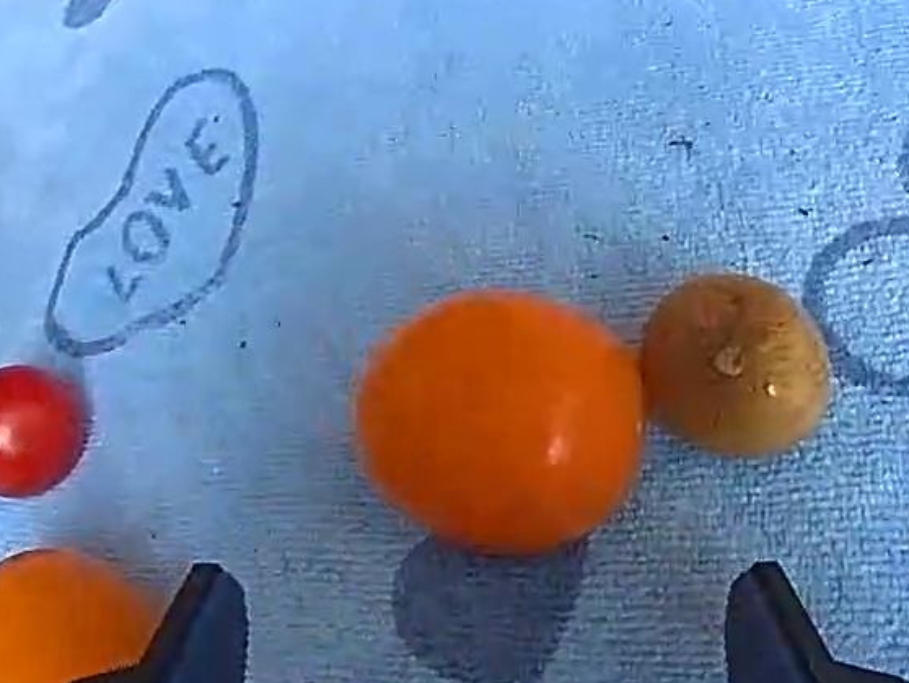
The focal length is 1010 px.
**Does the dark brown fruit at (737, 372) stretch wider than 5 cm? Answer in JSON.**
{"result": false}

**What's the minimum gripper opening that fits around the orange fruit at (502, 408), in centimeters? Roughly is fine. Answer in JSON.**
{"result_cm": 4}

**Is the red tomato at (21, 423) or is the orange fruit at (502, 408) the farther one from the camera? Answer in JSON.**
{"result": "red tomato"}

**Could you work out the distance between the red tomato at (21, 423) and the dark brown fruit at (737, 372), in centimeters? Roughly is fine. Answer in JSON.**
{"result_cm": 14}

